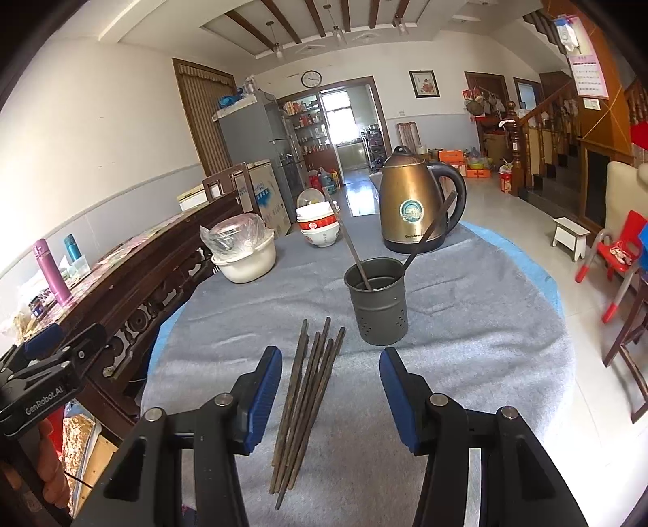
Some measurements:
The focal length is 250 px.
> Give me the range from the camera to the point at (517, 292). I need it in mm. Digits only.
329
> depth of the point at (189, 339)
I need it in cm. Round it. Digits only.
47
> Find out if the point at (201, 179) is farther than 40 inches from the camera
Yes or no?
yes
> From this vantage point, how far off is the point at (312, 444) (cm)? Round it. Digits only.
24
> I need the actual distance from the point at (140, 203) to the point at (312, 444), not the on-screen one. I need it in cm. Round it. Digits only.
198
